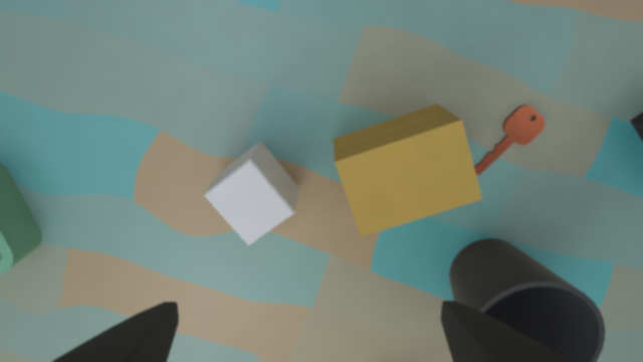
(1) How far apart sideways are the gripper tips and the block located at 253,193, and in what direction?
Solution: Left by 0.033 m
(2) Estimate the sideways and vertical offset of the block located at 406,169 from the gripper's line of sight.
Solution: Right by 0.051 m / up by 0.012 m
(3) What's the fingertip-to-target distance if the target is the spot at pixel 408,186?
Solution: 0.124 m
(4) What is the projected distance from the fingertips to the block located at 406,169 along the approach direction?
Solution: 0.112 m
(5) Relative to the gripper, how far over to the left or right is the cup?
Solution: Right by 0.147 m
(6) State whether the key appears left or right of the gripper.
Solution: Right
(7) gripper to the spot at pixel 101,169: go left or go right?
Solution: Left
